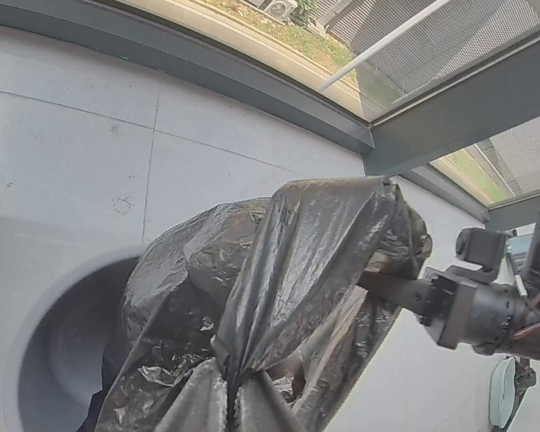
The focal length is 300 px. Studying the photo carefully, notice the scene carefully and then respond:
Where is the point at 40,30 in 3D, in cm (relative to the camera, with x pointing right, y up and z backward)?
(-39.6, 33.6, -38.2)

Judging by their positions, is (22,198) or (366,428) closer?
(22,198)

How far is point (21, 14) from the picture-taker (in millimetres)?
342

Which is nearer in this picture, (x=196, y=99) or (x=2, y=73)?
(x=2, y=73)

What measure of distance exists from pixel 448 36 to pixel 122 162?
0.77 metres

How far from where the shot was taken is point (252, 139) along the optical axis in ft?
2.14

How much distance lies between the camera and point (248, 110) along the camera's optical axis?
669 millimetres

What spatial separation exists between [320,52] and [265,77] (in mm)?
141

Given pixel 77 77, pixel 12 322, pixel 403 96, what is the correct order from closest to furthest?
pixel 12 322
pixel 77 77
pixel 403 96

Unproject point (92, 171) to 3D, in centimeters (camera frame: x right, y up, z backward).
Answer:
(-27.3, 6.9, -41.1)

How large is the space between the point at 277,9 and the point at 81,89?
409 mm

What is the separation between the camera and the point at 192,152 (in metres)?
0.54

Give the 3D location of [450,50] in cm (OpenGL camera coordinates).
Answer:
(45.7, 40.1, -63.9)

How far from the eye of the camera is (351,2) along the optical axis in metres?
0.53

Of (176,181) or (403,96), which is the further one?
(403,96)

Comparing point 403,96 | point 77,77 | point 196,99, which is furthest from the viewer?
point 403,96

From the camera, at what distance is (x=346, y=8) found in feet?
1.78

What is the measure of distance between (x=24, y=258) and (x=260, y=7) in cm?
60.7

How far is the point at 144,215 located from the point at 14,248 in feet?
0.67

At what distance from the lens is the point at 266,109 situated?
69.3 cm

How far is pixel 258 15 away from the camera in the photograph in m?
0.54

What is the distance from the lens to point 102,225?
15.89 inches

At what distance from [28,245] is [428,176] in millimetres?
1313
